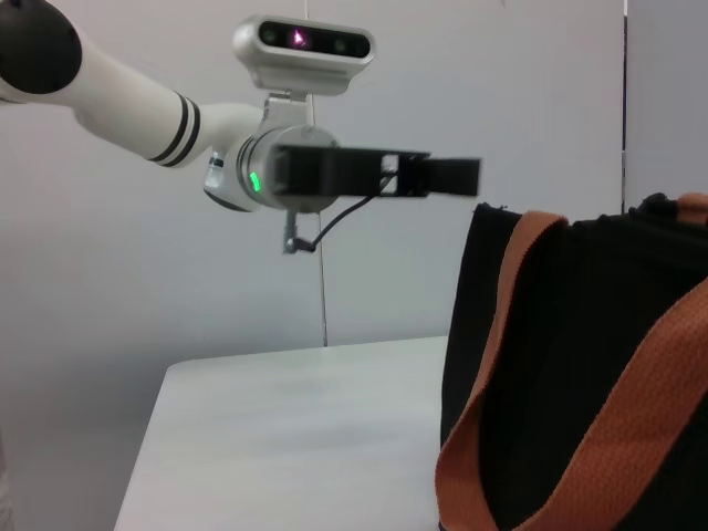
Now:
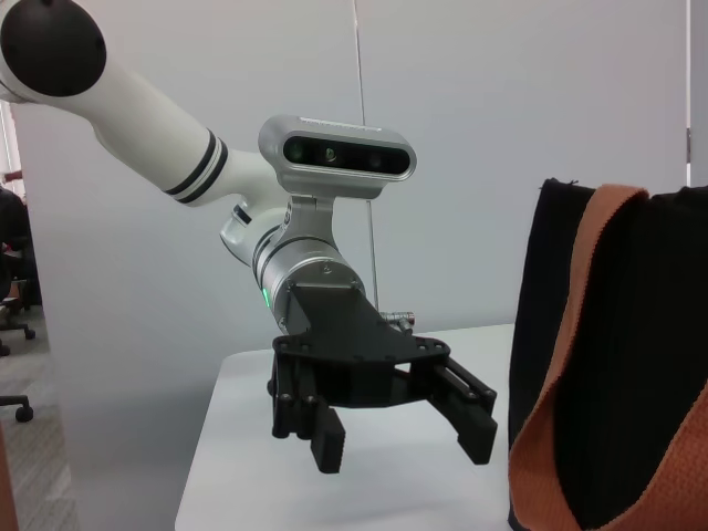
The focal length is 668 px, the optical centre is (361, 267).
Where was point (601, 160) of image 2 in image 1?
[541, 179]
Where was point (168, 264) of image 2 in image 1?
[114, 271]
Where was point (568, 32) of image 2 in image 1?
[512, 56]
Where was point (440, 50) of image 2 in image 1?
[391, 68]
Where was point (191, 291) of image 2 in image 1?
[138, 298]
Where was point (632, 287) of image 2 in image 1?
[551, 307]
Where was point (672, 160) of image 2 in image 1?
[607, 181]
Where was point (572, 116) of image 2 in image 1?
[515, 136]
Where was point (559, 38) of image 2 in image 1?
[504, 61]
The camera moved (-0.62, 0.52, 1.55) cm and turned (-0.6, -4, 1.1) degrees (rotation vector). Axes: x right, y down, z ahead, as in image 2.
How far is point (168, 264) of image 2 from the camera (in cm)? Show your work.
Match in image 1: (114, 271)
Lens distortion: small
Corrected for the turn = (114, 271) rotated by (0.6, 4, -1.1) degrees = (166, 268)
Disparity in y = 268 - 264 = 4 px, too small to triangulate
Estimated depth ≈ 82.9 cm
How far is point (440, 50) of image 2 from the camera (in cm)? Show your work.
Match in image 1: (391, 68)
Lens distortion: small
Corrected for the turn = (391, 68) rotated by (0.6, 4, -1.1) degrees = (434, 58)
Disparity in y = 58 - 50 = 8 px, too small to triangulate
Estimated depth ≈ 81.3 cm
